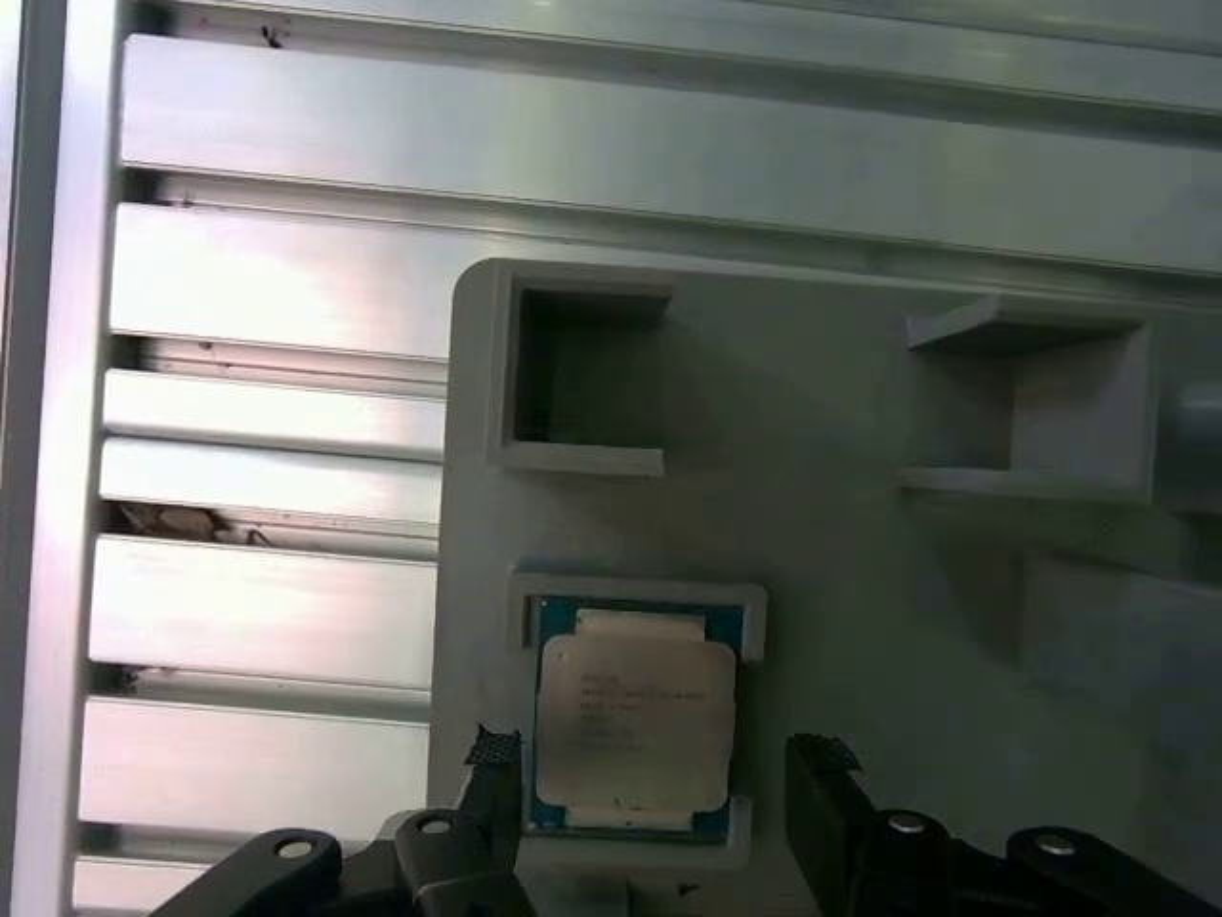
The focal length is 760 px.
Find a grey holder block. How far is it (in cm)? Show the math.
Pixel: (1075, 362)
Endpoints: (1025, 495), (1036, 301)
Apparent size = sqrt((1036 - 1025)^2 + (495 - 301)^2) = 194 px
Physical size ≈ 3.7 cm
Depth = focal length * physical size / apparent size = 760 * 3.7 / 194 = 14.5 cm
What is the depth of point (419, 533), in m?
0.183
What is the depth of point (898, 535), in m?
0.180
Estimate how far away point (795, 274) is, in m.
0.186
